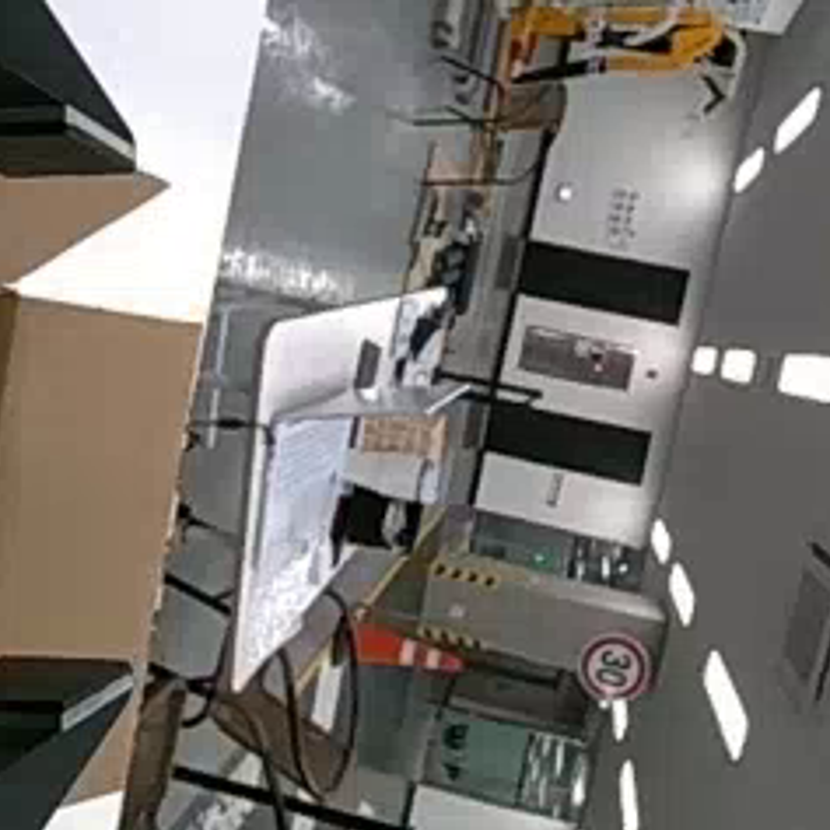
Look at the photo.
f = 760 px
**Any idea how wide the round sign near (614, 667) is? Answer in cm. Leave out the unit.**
45.3

